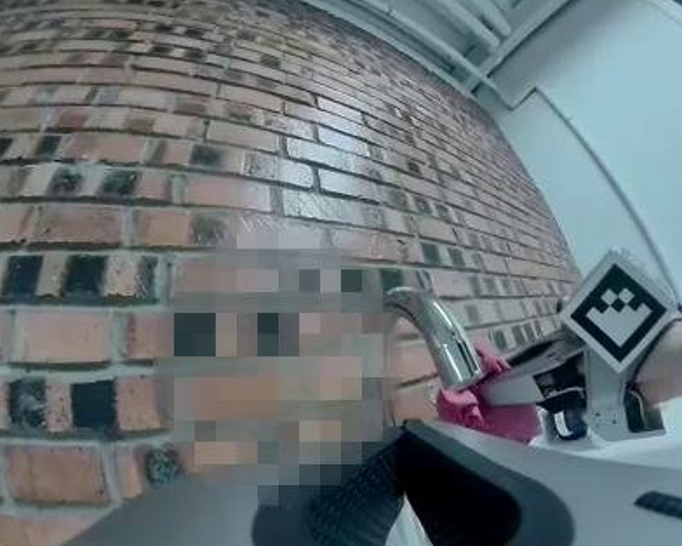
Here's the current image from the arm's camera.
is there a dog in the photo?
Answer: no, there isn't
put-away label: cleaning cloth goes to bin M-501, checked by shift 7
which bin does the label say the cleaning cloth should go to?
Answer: bin M-501
If you measured straight from the spot at x=434, y=339 to the pink cloth @ x=508, y=421 with a ruler, what would you get in cm? Digits only.
Answer: 17.3
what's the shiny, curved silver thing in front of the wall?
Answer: it looks like a faucet spout.
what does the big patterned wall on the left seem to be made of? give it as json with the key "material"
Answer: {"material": "brick"}
